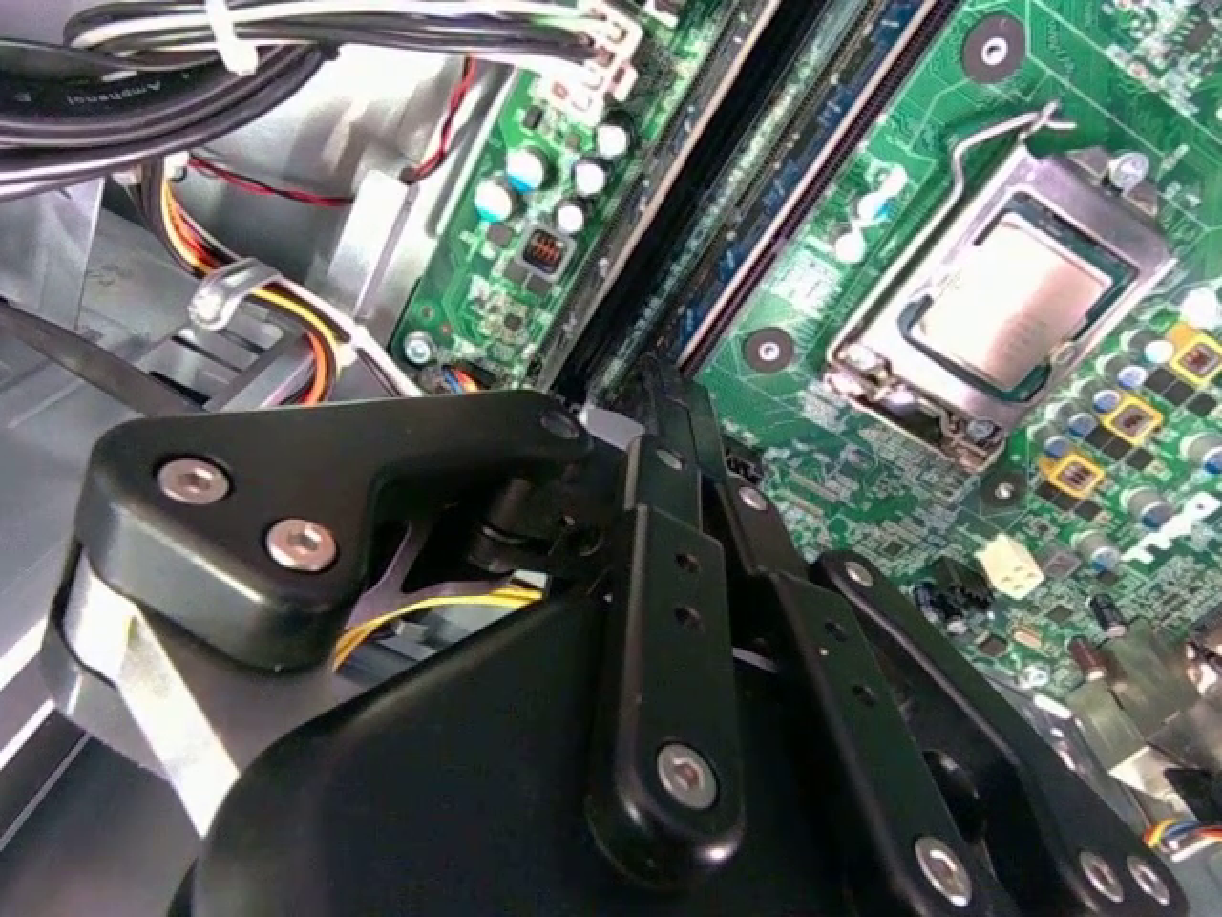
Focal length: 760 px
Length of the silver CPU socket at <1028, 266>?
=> ~7.2 cm
